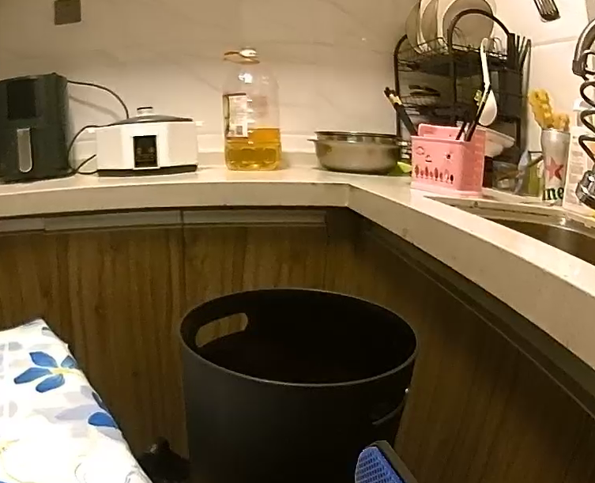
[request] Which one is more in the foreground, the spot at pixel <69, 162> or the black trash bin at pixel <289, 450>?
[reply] black trash bin at pixel <289, 450>
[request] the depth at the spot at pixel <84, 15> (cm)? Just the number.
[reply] 130.8
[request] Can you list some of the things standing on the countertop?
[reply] Oil bottle, white appliance, metal bowl, pink utensil holder, dish rack
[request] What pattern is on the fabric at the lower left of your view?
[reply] It has blue flowers and pale leaf-like shapes on a white background.
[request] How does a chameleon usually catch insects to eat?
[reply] It shoots out its long, sticky tongue to grab them.
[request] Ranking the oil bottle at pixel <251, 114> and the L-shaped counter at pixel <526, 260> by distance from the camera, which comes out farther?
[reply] oil bottle
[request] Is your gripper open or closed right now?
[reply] Can't tell from this view
